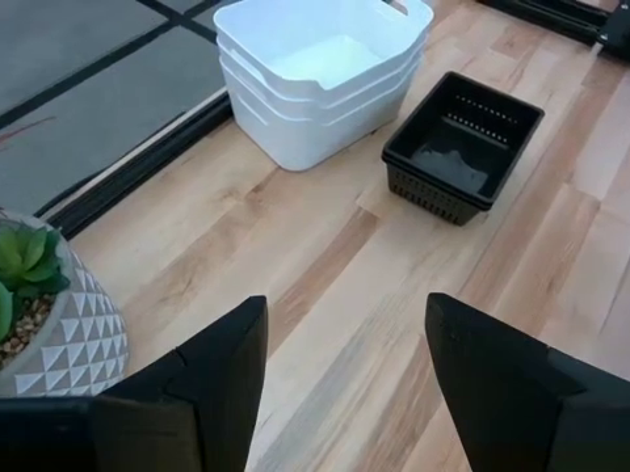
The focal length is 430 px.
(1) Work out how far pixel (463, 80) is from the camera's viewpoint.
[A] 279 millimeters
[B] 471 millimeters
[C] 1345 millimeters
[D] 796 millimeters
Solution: [B] 471 millimeters
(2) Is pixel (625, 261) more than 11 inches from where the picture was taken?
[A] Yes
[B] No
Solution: [A] Yes
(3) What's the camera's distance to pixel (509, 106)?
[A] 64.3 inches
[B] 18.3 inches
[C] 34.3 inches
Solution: [B] 18.3 inches
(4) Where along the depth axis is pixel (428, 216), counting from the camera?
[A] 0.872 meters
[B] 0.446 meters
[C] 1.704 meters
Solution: [B] 0.446 meters
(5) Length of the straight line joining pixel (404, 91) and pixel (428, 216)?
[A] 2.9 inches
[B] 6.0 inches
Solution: [B] 6.0 inches
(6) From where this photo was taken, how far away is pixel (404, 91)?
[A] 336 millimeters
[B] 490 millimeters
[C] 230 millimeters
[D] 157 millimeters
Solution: [B] 490 millimeters
